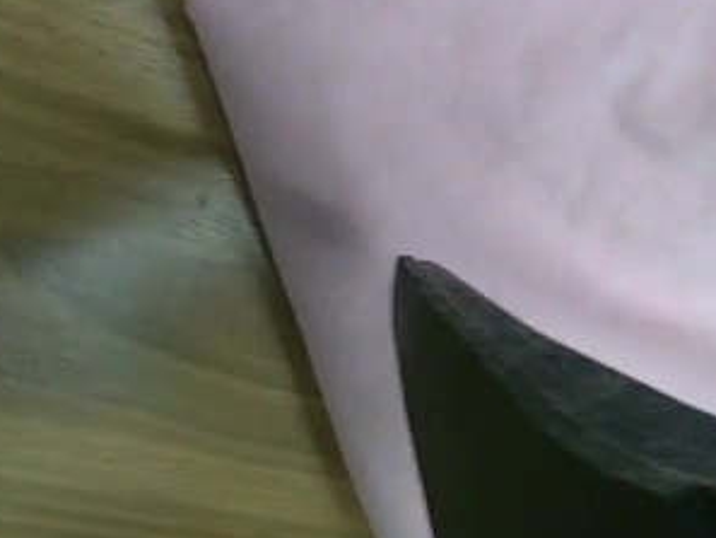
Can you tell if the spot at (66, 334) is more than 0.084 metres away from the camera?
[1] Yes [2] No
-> [1] Yes
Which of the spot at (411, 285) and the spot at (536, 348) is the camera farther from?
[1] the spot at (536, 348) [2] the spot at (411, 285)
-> [2] the spot at (411, 285)
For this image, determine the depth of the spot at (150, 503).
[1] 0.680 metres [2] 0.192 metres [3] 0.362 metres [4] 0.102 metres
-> [2] 0.192 metres
